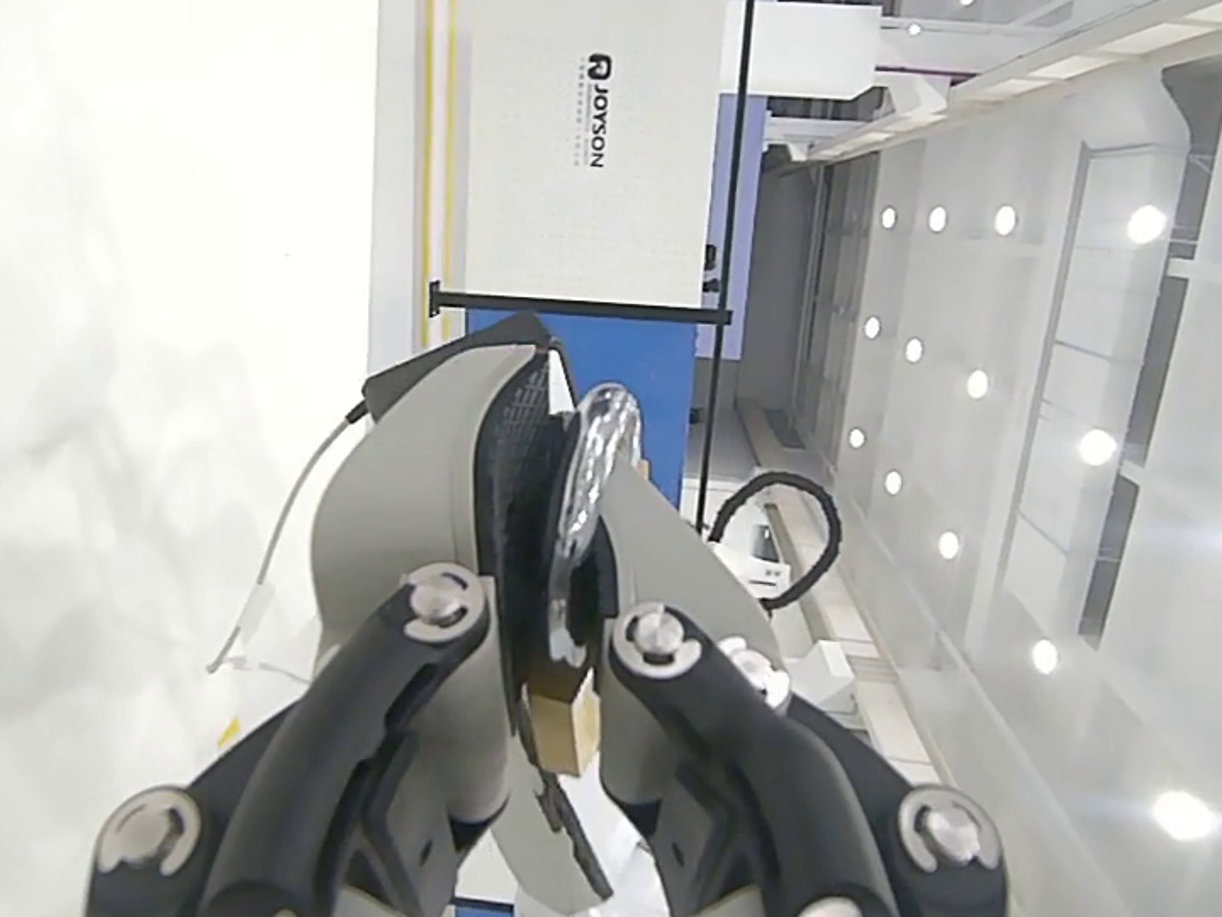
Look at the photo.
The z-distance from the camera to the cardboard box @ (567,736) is 11.9 cm.
